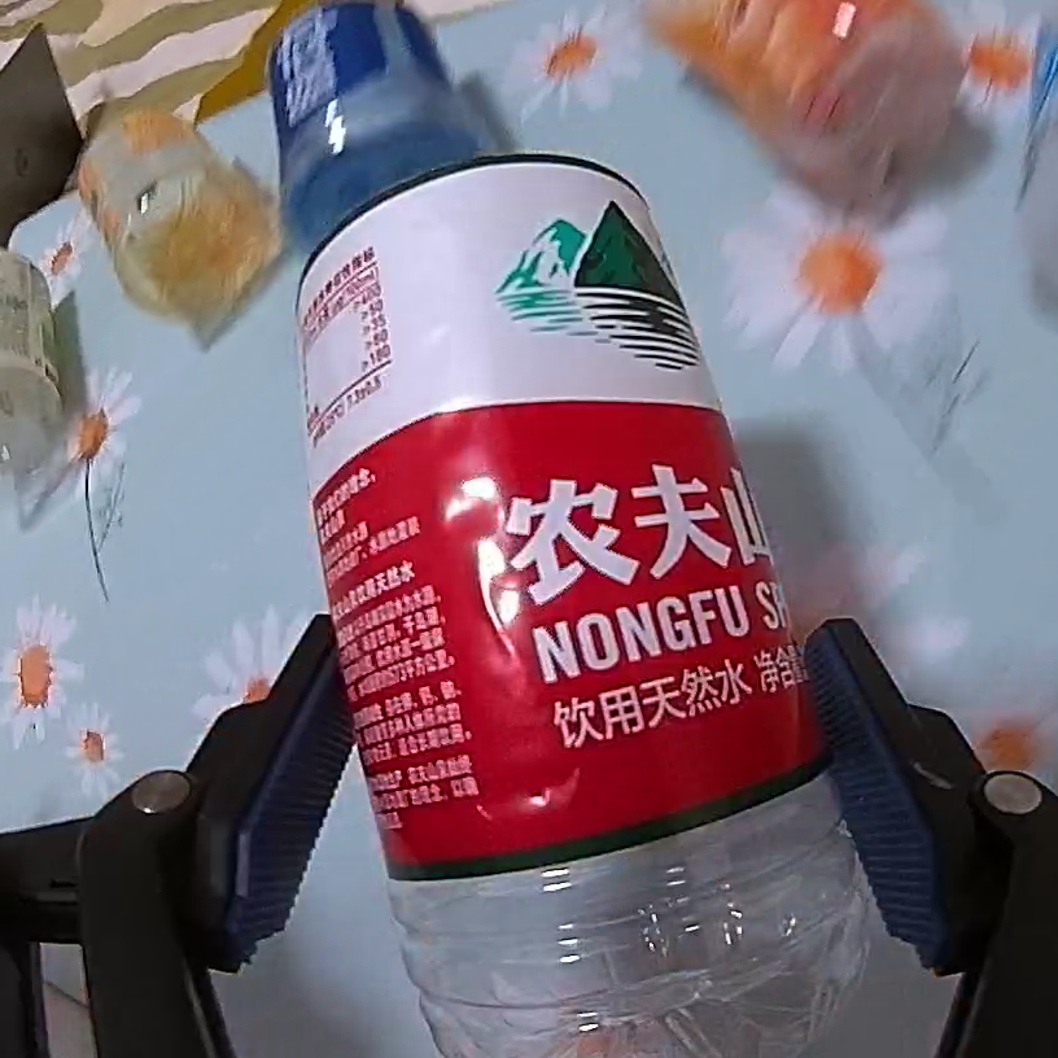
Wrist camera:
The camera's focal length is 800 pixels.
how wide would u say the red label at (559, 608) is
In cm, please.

It's about 5.7 cm across.

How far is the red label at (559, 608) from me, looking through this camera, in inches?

3.4 in or so.

